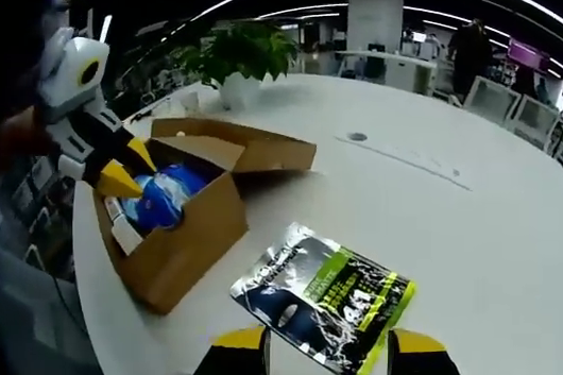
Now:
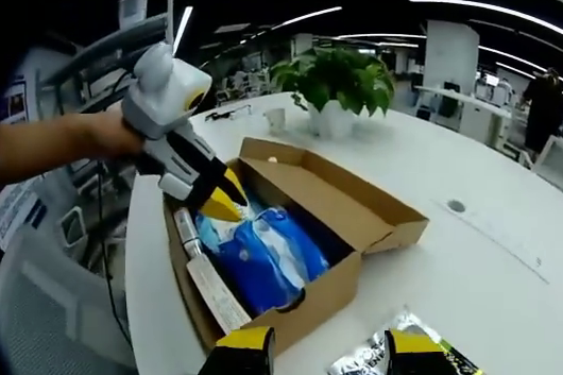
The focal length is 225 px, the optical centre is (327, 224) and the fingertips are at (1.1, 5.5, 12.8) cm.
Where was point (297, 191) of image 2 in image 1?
[195, 149]
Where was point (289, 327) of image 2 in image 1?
[183, 251]
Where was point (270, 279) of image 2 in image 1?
[165, 213]
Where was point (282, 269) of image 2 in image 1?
[174, 203]
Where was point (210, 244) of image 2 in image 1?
[132, 214]
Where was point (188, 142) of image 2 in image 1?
[93, 117]
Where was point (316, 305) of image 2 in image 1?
[203, 228]
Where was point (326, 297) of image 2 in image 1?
[213, 222]
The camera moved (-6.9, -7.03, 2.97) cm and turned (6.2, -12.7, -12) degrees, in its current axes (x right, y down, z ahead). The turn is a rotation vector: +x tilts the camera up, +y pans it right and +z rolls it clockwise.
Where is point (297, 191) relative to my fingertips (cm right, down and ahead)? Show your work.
Match in image 1: (195, 149)
Lens distortion: too large to triangulate
Estimated depth ≈ 31.4 cm
Right of the camera = (x − centre x) × depth ÷ focal length = (297 − 327) × 31.4 ÷ 225 = -4.2 cm
Down from the camera = (y − centre y) × depth ÷ focal length = (191 − 224) × 31.4 ÷ 225 = -4.6 cm
Offset = (right, down, depth) − fingertips = (-4.2, -4.6, 31.4) − (1.1, 5.5, 12.8) = (-5.3, -10.1, 18.6) cm
Between the fingers? no
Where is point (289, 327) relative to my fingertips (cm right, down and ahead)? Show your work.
Match in image 1: (183, 251)
Lens distortion: too large to triangulate
Estimated depth ≈ 18.5 cm
Right of the camera ≈ -3.4 cm
Down from the camera ≈ 9.3 cm
Offset = (right, down, depth) − fingertips = (-3.4, 9.3, 18.5) − (1.1, 5.5, 12.8) = (-4.5, 3.8, 5.7) cm
Between the fingers? no
